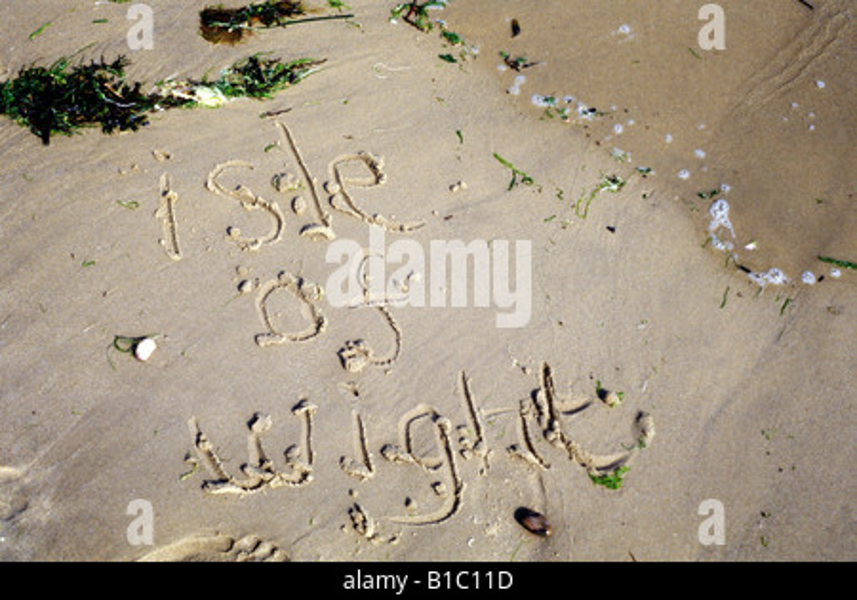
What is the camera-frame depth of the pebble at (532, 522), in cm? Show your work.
Opposite edges: (513, 513), (551, 529)
True span parallel to the image plane: about 21.5 cm
Span in the image = sqrt((551 - 513)^2 + (529 - 513)^2) = 41 px
Focal length: about 580 px
Depth = focal length * true span / span in the image = 580 * 21.5 / 41 = 304.1 cm
